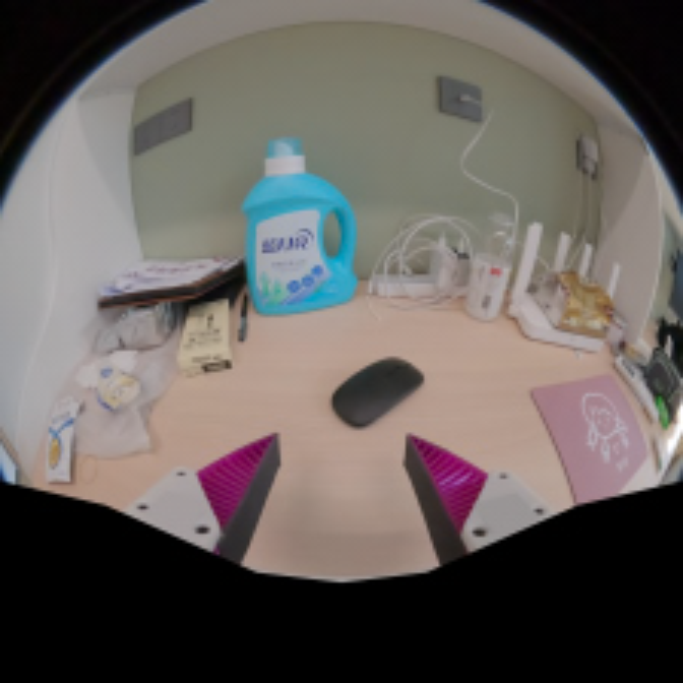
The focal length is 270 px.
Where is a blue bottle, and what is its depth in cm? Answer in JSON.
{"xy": [291, 269], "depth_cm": 38.4}
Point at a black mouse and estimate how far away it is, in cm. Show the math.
Pixel: (379, 388)
Edge pixels: (360, 369), (390, 409)
Size in the image = √((390 - 360)² + (409 - 369)²) = 50 px
Actual size ≈ 5.3 cm
Depth = focal length × actual size / size in the image = 270 × 5.3 / 50 = 28.6 cm
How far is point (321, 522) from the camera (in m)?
0.180
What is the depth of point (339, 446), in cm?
24.2
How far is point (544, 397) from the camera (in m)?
0.271
